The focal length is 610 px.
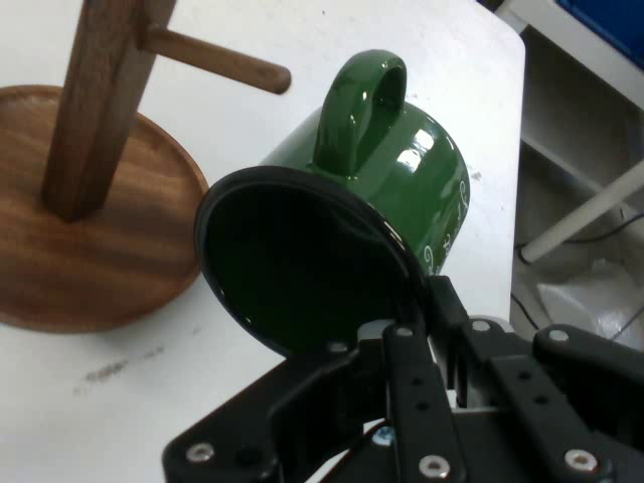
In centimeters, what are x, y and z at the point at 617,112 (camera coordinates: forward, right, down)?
(157.9, 75.7, -33.0)

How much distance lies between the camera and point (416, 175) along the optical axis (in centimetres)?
20.6

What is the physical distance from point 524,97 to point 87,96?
128.3 cm

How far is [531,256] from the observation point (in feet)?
4.434

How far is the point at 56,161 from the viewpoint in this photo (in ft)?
0.894

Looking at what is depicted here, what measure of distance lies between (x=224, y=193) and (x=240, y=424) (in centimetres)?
9.4

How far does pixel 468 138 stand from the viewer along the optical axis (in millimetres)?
568

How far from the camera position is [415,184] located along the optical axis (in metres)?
0.203

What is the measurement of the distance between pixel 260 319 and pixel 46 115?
0.592ft

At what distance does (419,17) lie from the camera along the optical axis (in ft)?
2.124

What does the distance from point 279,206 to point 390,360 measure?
114 mm

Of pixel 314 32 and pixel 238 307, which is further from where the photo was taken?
pixel 314 32

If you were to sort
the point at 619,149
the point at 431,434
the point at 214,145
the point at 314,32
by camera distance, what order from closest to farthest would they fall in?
1. the point at 431,434
2. the point at 214,145
3. the point at 314,32
4. the point at 619,149

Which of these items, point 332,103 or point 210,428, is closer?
point 210,428

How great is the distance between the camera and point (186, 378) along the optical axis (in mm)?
306

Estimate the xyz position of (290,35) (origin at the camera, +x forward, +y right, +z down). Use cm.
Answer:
(51.8, -2.7, -17.4)

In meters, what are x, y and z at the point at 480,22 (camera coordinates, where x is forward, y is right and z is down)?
(0.713, 0.183, -0.254)

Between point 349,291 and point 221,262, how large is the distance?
52 mm

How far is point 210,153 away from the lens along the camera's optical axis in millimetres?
401

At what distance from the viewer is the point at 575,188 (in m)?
1.642

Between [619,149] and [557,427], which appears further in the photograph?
[619,149]

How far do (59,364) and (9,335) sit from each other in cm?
2.6

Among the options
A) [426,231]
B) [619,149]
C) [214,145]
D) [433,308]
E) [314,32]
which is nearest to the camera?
[433,308]
